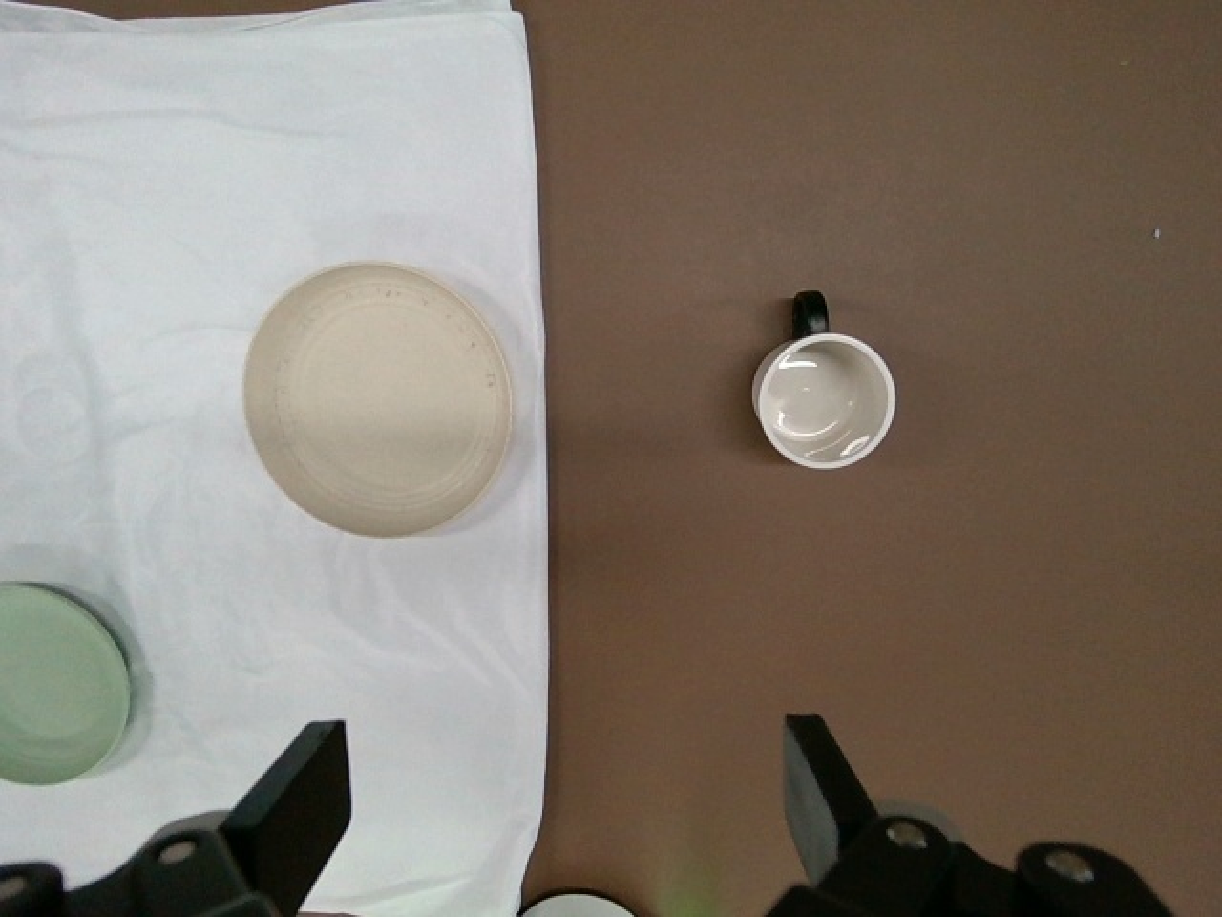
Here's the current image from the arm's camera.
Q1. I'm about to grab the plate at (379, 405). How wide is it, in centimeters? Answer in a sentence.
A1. The span of the plate at (379, 405) from edge to edge is 22.3 cm.

